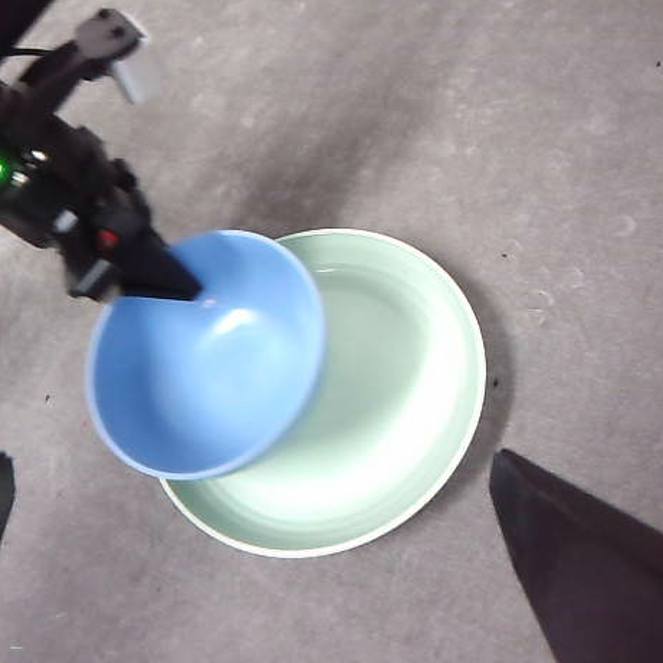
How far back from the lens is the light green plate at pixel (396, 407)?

36.1 cm

